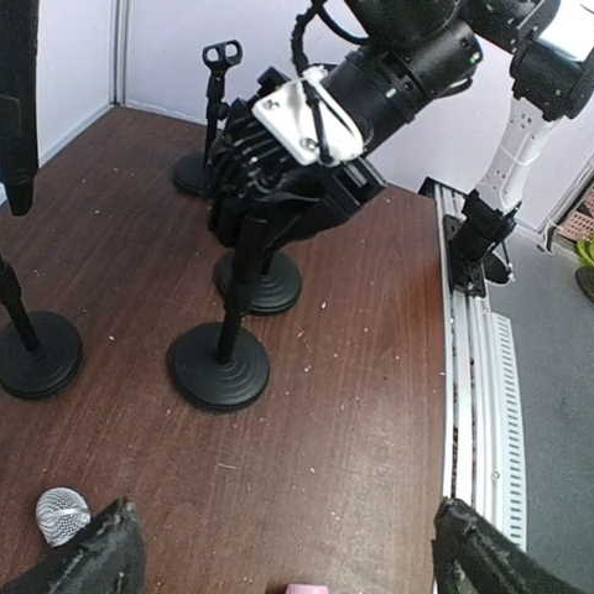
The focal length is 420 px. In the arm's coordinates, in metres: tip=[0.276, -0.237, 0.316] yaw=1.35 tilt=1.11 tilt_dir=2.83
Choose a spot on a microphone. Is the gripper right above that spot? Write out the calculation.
Microphone: at (61, 507)
Where the gripper would land: (225, 574)
Gap right in the image ≈ -0.147 m
Gap up in the image ≈ 0.033 m
Image right, in the arm's axes = (cos(yaw), sin(yaw)) = (cos(1.35), sin(1.35)) = (0.219, 0.976)
Image up, in the arm's axes = (-sin(yaw), cos(yaw)) = (-0.976, 0.219)
Move = gap right * image right + gap up * image up = -0.147 * (0.219, 0.976) + 0.033 * (-0.976, 0.219) = (-0.064, -0.136) m
New position = tip + move = (0.276, -0.237) + (-0.064, -0.136) = (0.212, -0.373) m
Length of the move = sqrt((-0.064)^2 + (-0.136)^2) = 0.150 m
Lined up (within 0.02 m)? 0.150 >= 0.02, so no
